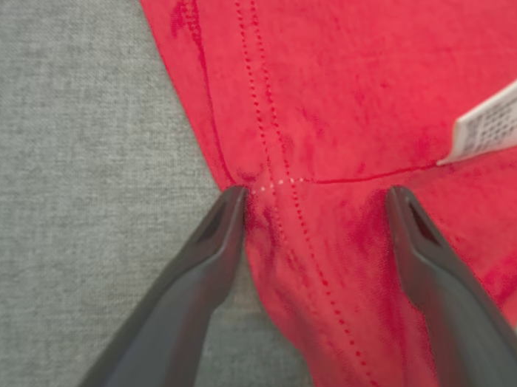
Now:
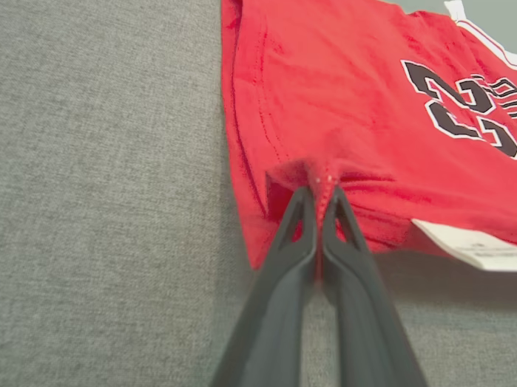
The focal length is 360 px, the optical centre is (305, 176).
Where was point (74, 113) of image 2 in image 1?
[58, 65]
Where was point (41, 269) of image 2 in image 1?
[69, 296]
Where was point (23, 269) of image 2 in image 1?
[48, 301]
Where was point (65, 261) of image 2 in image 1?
[95, 281]
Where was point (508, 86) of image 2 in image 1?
out of view
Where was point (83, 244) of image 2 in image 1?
[111, 254]
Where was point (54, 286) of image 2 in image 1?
[90, 316]
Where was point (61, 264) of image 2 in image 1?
[91, 286]
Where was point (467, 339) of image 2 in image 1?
out of view
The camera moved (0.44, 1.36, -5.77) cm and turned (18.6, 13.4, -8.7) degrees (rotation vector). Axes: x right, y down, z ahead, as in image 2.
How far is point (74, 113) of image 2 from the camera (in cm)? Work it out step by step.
Same point in image 1: (58, 65)
Lens distortion: small
Corrected for the turn = (58, 65) rotated by (-18.6, -13.4, 8.7) degrees = (-52, 128)
Parallax in x = -52 - 74 = -126 px
Pixels from centre = -52 - 305 = -357 px
Depth = (focal length · move right - pixels from centre · move ahead) / parallax = (360 · 0.44 - (-357) · (-5.77)) / (-126) = (158.4 - 2059.89) / (-126) = -1901.49 / (-126) = 15.1 cm
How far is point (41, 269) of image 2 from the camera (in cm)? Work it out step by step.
Same point in image 1: (69, 296)
Lens distortion: too large to triangulate
Depth ≈ 11.9 cm
